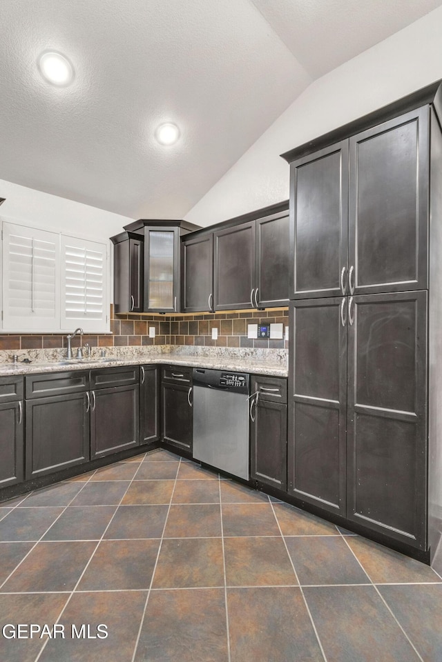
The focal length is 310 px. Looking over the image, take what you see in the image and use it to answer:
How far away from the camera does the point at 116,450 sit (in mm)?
2916

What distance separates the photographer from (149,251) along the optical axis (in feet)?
11.4

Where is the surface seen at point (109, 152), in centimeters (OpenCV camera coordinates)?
(-103, -165, 285)

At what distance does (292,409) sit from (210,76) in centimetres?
264

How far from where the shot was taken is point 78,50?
210cm

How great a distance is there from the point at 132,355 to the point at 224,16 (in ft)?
10.3

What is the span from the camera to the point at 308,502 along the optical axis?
2072 mm

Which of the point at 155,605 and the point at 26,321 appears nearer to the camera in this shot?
the point at 155,605

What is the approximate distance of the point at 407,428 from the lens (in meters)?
1.65

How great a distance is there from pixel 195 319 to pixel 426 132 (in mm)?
2820

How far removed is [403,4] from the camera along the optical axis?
78.4 inches

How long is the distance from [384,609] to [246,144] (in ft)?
12.0

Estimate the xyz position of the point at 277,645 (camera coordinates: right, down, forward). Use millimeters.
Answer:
(223, 1234, 1213)

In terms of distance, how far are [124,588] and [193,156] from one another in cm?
344

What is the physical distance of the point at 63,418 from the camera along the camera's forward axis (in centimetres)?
258

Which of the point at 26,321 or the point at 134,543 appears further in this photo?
the point at 26,321

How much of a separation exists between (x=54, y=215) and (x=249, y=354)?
243cm

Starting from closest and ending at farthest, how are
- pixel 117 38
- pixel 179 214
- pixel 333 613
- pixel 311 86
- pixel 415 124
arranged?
1. pixel 333 613
2. pixel 415 124
3. pixel 117 38
4. pixel 311 86
5. pixel 179 214

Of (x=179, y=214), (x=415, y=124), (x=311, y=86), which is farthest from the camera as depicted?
(x=179, y=214)

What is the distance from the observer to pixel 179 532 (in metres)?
1.92

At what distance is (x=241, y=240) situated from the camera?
2.93 meters

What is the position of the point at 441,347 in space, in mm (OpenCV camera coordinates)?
(1279, 98, 1797)

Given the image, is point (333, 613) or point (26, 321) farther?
point (26, 321)
